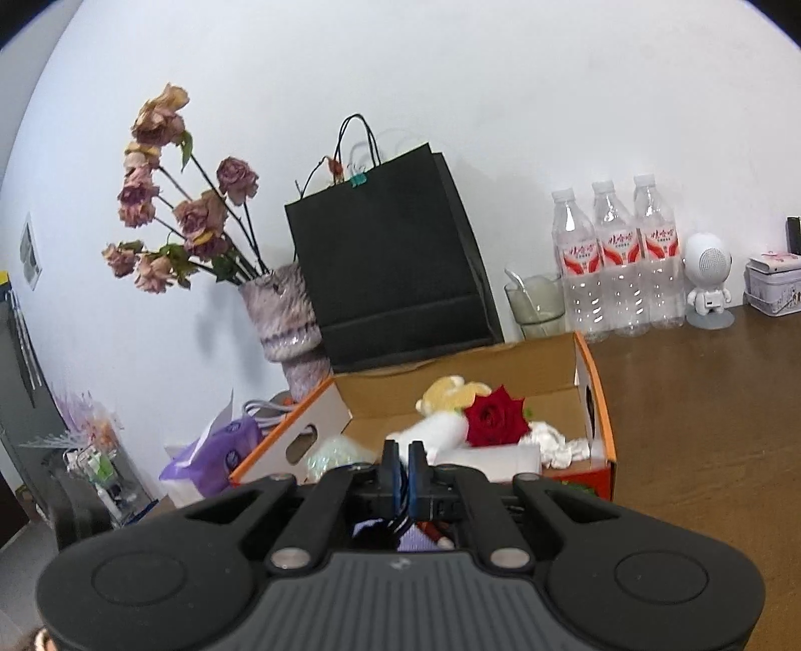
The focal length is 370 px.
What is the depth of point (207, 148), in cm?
62.4
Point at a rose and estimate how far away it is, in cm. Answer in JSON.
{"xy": [496, 421], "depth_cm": 31.4}
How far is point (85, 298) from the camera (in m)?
1.05
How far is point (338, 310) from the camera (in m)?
0.55
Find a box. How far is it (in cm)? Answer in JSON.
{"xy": [368, 405], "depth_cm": 51.6}
